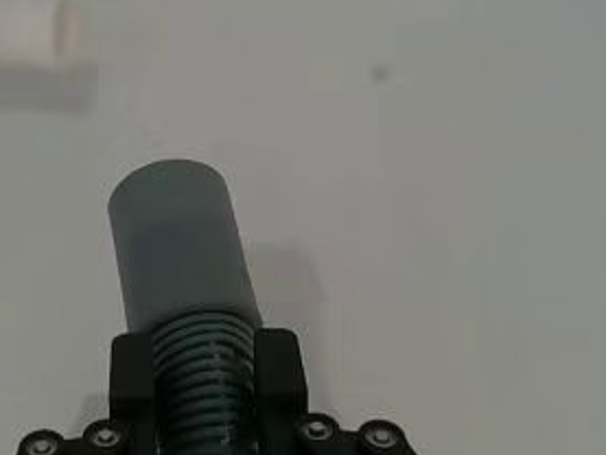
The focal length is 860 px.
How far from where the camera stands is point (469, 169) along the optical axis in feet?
0.785

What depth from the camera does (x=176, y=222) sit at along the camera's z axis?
173 millimetres

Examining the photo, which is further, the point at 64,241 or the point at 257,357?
the point at 64,241

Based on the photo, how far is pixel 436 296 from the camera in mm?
219

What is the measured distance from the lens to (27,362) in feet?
0.667

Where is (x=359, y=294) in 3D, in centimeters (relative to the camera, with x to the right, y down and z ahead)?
(1.3, 1.7, 21.8)

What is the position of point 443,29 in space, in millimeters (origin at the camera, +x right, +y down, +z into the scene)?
(40, -58, 266)

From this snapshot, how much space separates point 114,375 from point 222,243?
0.036 meters

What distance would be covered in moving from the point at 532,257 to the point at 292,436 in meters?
0.098

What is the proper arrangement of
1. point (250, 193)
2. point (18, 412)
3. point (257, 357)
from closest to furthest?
point (257, 357), point (18, 412), point (250, 193)

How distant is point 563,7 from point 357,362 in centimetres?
13.2

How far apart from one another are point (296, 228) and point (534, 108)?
0.252 ft

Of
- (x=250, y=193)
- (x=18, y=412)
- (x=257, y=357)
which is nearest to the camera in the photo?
(x=257, y=357)

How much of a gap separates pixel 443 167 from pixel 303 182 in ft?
0.123

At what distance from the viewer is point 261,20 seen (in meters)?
0.266

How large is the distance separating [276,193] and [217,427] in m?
0.089

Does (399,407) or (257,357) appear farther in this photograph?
(399,407)

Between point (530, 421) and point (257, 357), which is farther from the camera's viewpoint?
point (530, 421)

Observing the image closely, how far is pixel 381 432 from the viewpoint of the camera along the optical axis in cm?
15.4

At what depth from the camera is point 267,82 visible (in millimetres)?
253

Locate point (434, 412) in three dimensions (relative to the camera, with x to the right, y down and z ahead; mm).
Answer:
(30, 43, 203)

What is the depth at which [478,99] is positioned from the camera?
0.827 feet

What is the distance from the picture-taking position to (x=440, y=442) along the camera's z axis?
0.199m
